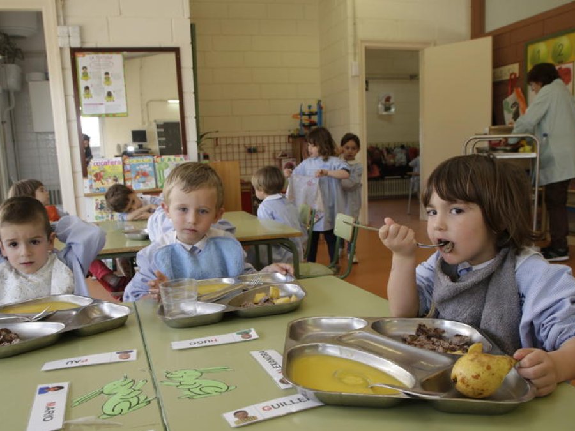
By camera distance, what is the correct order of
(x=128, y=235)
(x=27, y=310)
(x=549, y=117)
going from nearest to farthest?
(x=27, y=310), (x=128, y=235), (x=549, y=117)

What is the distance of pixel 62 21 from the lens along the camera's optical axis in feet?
13.0

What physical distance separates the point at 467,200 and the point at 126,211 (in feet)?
9.05

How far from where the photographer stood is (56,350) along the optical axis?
1.01 meters

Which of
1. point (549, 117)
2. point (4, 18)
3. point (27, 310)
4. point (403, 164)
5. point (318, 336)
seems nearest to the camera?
point (318, 336)

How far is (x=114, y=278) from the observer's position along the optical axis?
3.09 m

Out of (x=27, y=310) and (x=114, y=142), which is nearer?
(x=27, y=310)

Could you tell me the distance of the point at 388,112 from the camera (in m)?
9.90

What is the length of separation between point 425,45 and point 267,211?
4.35 m

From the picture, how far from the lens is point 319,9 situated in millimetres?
6859

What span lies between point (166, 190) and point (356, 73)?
4832 millimetres

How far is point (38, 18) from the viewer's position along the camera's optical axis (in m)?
7.10

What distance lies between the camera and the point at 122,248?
2.34 meters

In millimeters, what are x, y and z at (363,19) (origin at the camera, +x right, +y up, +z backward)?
(947, 2456, -5998)

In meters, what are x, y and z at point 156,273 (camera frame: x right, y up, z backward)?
(-0.38, -0.17, -1.39)

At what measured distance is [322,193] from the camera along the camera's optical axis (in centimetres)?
426

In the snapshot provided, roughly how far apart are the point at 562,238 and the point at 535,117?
1.11 meters

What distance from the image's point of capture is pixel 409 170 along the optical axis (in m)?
10.1

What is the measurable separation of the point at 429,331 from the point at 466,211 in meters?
0.28

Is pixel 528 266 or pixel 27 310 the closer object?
pixel 528 266

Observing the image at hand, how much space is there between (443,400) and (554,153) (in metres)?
4.18

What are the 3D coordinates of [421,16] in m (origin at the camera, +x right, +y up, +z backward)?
(1.75, 2.60, -6.29)

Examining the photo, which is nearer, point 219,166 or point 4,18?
point 219,166
